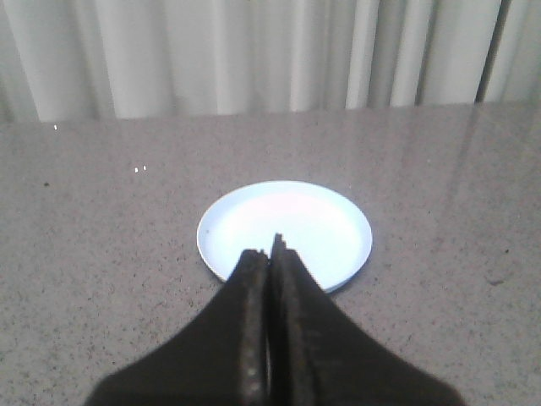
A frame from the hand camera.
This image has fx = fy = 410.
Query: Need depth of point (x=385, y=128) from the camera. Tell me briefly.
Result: Depth: 69.5 cm.
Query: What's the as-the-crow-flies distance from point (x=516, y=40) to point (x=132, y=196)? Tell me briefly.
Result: Around 68.8 cm.
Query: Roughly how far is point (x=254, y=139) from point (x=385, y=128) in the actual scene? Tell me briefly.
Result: Straight line: 21.9 cm.
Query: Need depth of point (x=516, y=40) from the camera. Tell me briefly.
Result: Depth: 72.7 cm.
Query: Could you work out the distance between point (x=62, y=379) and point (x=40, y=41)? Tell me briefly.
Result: roughly 54.0 cm
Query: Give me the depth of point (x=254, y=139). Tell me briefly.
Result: Close to 66.8 cm.
